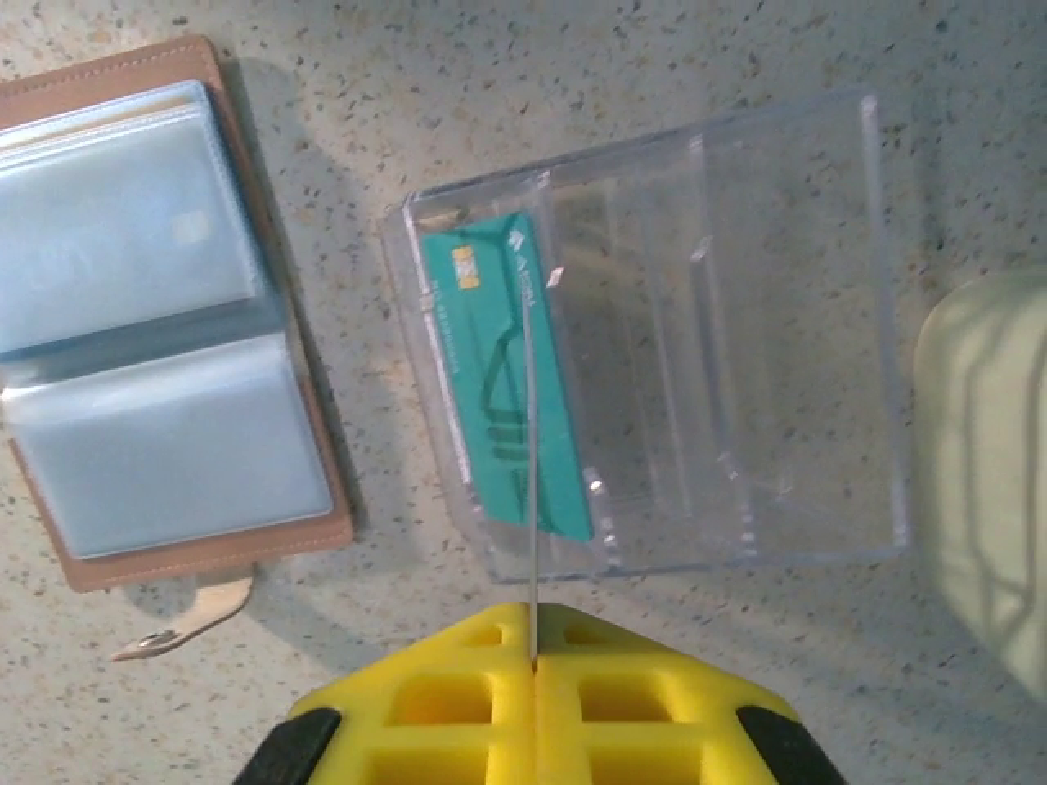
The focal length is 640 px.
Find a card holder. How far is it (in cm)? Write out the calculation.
Position in the image: (169, 432)
Edge pixels: (76, 65), (204, 571)
Span in the image = √((204 - 76)² + (571 - 65)²) = 522 px
Physical span ≈ 16.0 cm
Distance = focal length × physical span / span in the image = 640 × 16.0 / 522 = 19.6 cm
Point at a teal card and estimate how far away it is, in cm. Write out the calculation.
Position in the image: (478, 262)
Edge pixels: (474, 222), (526, 487)
Span in the image = √((526 - 474)² + (487 - 222)²) = 270 px
Physical span ≈ 7.2 cm
Distance = focal length × physical span / span in the image = 640 × 7.2 / 270 = 17.1 cm
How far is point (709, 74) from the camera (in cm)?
18.1
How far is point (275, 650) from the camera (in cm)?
23.2
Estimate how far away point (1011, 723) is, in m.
0.228
